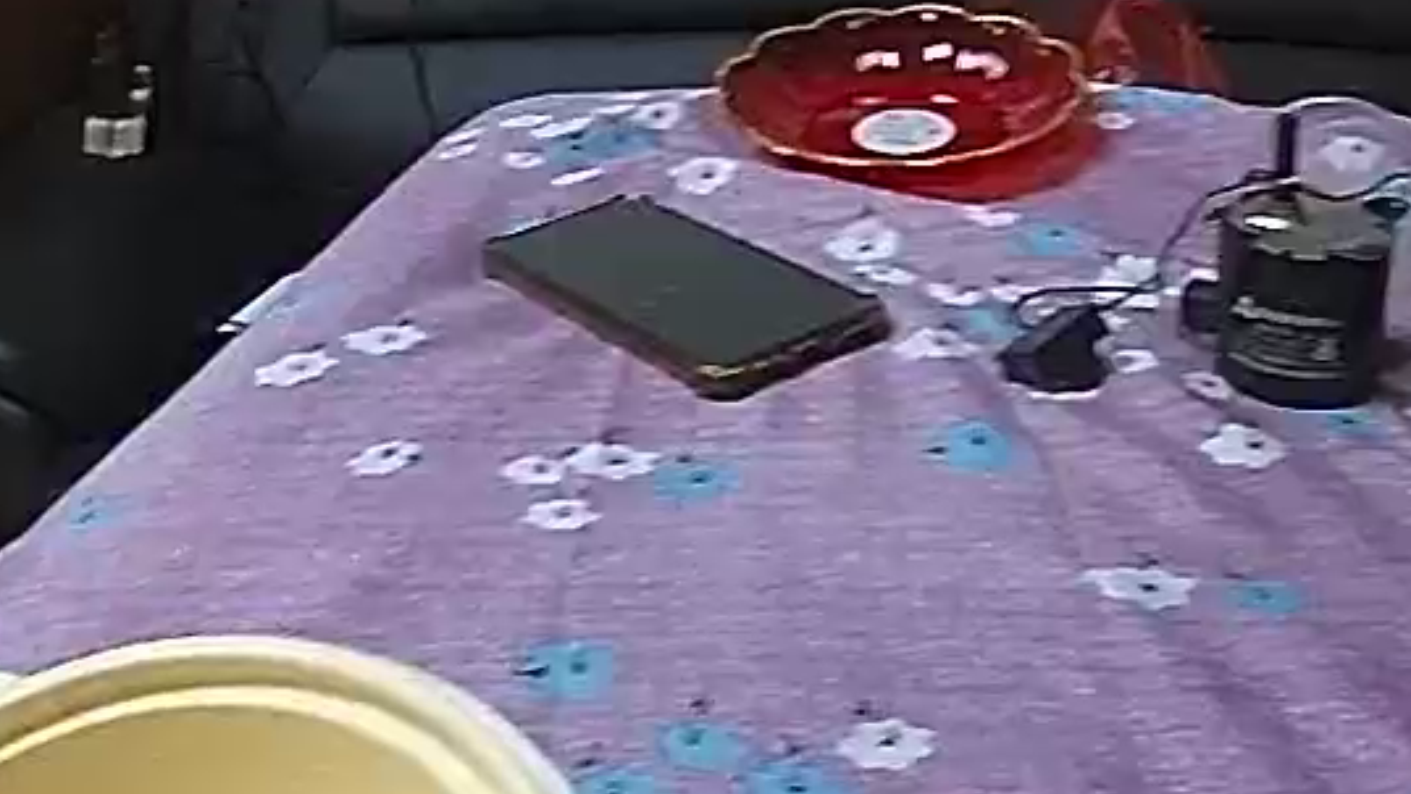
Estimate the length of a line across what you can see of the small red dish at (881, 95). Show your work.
Physical span ≈ 16.4 cm
Edge pixels: (721, 98), (1086, 98)
Span in pixels = 1086 − 721 = 365 px
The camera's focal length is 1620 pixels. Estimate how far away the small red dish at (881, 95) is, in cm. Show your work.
Depth = focal length × physical span ÷ span in pixels = 1620 × 16.4 ÷ 365 = 72.8 cm
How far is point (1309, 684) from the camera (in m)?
0.37
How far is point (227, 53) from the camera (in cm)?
156.4
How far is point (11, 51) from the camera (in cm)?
150.5
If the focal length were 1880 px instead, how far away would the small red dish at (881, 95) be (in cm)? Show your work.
Depth = focal length × physical span ÷ span in pixels = 1880 × 16.4 ÷ 365 = 84.5 cm
